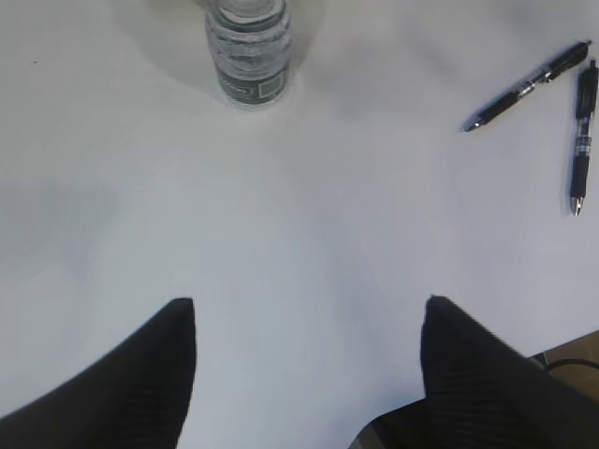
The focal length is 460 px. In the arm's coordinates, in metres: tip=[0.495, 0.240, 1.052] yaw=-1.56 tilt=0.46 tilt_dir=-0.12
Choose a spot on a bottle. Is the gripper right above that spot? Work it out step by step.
Bottle: pixel (248, 32)
Where the gripper would land: (283, 276)
Offset right in the image ≈ -0.025 m
Offset up in the image ≈ 0.150 m
Image right, in the arm's axes = (cos(yaw), sin(yaw)) = (cos(-1.56), sin(-1.56)) = (0.011, -1.000)
Image up, in the arm's axes = (-sin(yaw), cos(yaw)) = (1.000, 0.011)
Move = offset right × image right + offset up × image up = -0.025 × (0.011, -1.000) + 0.150 × (1.000, 0.011) = (0.150, 0.027) m
Goal = tip + move = (0.495, 0.240) + (0.150, 0.027) = (0.645, 0.267) m
Length of the move = √(0.150² + 0.027²) = 0.152 m
Lined up (within 0.02 m)? 0.152 ≥ 0.02, so no
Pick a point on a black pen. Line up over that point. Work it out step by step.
Black pen: pixel (577, 53)
Where the gripper would land: (283, 276)
Offset right in the image ≈ 0.264 m
Offset up in the image ≈ 0.201 m
Image right, in the arm's axes = (cos(yaw), sin(yaw)) = (cos(-1.56), sin(-1.56)) = (0.011, -1.000)
Image up, in the arm's axes = (-sin(yaw), cos(yaw)) = (1.000, 0.011)
Move = offset right × image right + offset up × image up = 0.264 × (0.011, -1.000) + 0.201 × (1.000, 0.011) = (0.204, -0.262) m
Goal = tip + move = (0.495, 0.240) + (0.204, -0.262) = (0.699, -0.022) m
Length of the move = √(0.204² + (-0.262)²) = 0.332 m
Already lined up (within 0.02 m)? 0.332 ≥ 0.02, so no
